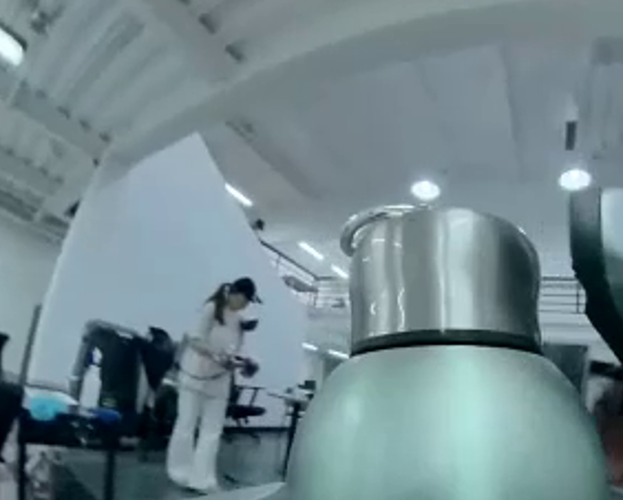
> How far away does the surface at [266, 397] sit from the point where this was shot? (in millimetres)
3682
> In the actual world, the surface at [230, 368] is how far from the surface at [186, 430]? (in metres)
0.48
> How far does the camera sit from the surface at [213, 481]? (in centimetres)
185
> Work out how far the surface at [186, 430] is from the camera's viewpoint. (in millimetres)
1961
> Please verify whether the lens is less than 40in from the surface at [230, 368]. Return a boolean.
False
